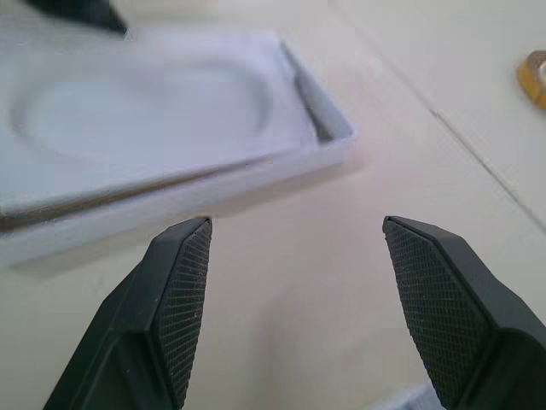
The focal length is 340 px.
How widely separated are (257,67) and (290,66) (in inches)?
0.94

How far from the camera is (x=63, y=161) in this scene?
159 mm

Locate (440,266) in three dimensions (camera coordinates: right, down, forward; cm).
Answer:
(3.6, 1.3, 7.0)

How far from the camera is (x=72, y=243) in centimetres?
13.7

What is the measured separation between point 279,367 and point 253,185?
8.4cm

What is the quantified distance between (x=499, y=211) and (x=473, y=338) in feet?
0.546

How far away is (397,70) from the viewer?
0.839 feet

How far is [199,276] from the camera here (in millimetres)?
84

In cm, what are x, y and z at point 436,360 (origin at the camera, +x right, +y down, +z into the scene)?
(3.5, 3.3, 7.1)

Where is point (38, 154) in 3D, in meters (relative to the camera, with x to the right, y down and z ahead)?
(-0.109, -0.024, 0.158)

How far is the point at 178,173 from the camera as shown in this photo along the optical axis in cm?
16.6

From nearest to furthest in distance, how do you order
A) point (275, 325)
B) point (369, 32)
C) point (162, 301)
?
point (162, 301) → point (275, 325) → point (369, 32)

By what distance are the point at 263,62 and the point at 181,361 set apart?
0.207 metres

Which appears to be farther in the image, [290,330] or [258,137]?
[258,137]

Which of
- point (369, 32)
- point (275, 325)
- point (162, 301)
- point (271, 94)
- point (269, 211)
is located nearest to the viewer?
point (162, 301)

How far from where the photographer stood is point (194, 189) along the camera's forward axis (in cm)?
15.1

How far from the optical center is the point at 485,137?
0.750 ft

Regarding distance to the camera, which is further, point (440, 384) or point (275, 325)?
point (275, 325)

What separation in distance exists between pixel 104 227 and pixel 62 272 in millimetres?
23

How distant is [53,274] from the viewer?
130 millimetres

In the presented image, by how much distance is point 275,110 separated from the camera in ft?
0.672

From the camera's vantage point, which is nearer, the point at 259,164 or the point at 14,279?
the point at 14,279

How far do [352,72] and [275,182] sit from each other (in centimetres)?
12.4
